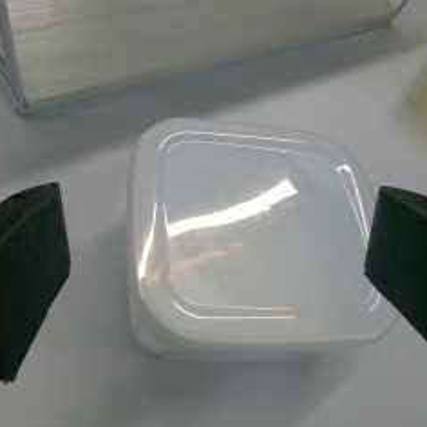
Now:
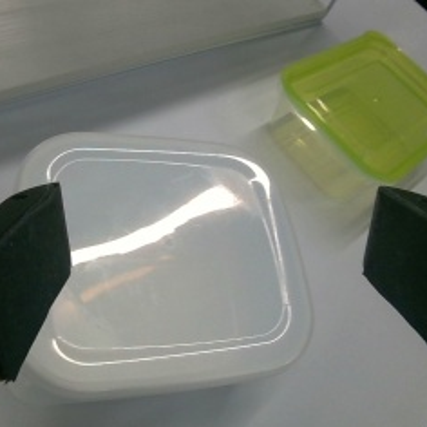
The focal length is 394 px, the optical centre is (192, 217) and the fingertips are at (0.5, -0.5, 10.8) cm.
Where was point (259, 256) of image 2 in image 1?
[348, 235]
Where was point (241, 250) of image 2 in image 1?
[331, 229]
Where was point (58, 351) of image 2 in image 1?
[177, 305]
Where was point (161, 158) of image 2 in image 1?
[255, 143]
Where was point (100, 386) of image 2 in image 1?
[212, 338]
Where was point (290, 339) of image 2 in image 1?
[380, 313]
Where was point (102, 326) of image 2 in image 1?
[212, 287]
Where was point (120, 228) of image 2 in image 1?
[223, 203]
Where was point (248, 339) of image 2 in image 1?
[341, 309]
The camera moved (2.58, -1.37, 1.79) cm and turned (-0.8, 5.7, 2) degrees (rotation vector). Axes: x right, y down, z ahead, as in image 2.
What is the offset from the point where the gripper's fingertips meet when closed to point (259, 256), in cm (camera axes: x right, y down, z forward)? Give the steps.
Match in image 1: (348, 235)
Lens distortion: small
With the camera's turn undone = (348, 235) rotated by (0.8, -5.7, -2) degrees = (305, 224)
Parallax in x = 305 − 259 = 46 px
Pixels from centre = 305 − 192 = 113 px
Depth = (focal length × move right − pixels from centre × move ahead) ÷ parallax = (394 × 2.58 − 113 × 1.79) ÷ 46 = (1016.52 − 202.27) ÷ 46 = 814.25 ÷ 46 = 17.7 cm
Right of the camera = (x − centre x) × depth ÷ focal length = (259 − 192) × 17.7 ÷ 394 = 3.0 cm
Down from the camera = (y − centre y) × depth ÷ focal length = (256 − 217) × 17.7 ÷ 394 = 1.8 cm
Offset = (right, down, depth) − fingertips = (3.0, 1.8, 17.7) − (0.5, -0.5, 10.8) = (2.5, 2.3, 6.9) cm
Between the fingers? no
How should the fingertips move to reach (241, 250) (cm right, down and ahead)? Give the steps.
Match in image 1: (331, 229)
Lens distortion: small
With the camera's turn undone = (331, 229) rotated by (0.8, -5.7, -2) degrees = (288, 219)
Parallax in x = 288 − 241 = 47 px
Pixels from centre = 288 − 192 = 96 px
Depth = (focal length × move right − pixels from centre × move ahead) ÷ parallax = (394 × 2.58 − 96 × 1.79) ÷ 47 = (1016.52 − 171.84) ÷ 47 = 844.68 ÷ 47 = 18.0 cm
Right of the camera = (x − centre x) × depth ÷ focal length = (241 − 192) × 18.0 ÷ 394 = 2.2 cm
Down from the camera = (y − centre y) × depth ÷ focal length = (250 − 217) × 18.0 ÷ 394 = 1.5 cm
Offset = (right, down, depth) − fingertips = (2.2, 1.5, 18.0) − (0.5, -0.5, 10.8) = (1.7, 2.0, 7.2) cm
Between the fingers? no
